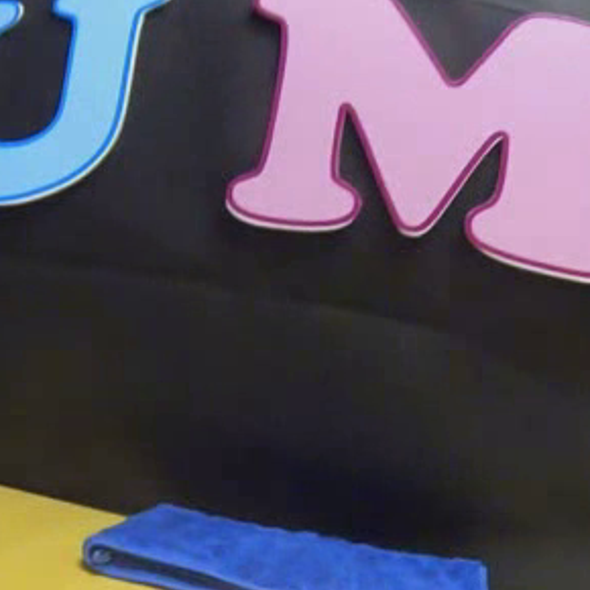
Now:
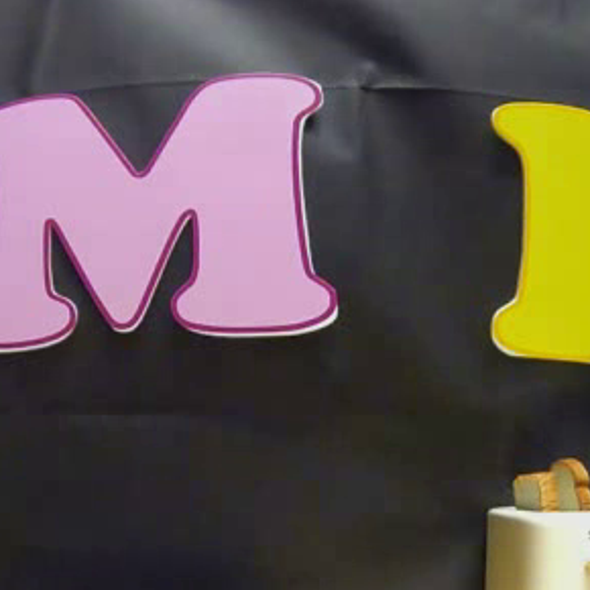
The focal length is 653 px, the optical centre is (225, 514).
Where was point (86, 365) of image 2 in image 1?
[356, 260]
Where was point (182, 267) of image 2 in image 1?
[484, 186]
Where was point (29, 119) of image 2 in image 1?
[330, 0]
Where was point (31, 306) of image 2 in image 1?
[309, 186]
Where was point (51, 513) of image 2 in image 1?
[279, 409]
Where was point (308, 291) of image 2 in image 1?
out of view
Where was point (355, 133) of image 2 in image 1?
out of view
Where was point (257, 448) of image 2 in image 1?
[516, 386]
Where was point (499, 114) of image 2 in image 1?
out of view
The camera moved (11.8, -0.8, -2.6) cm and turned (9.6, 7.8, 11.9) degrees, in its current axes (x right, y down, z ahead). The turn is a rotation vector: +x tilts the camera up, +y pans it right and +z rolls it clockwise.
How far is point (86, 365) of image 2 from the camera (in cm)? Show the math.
In image 1: (356, 260)
Lens distortion: too large to triangulate
Depth: about 54.3 cm
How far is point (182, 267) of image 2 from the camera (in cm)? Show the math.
In image 1: (484, 186)
Lens distortion: too large to triangulate
Depth: about 50.7 cm
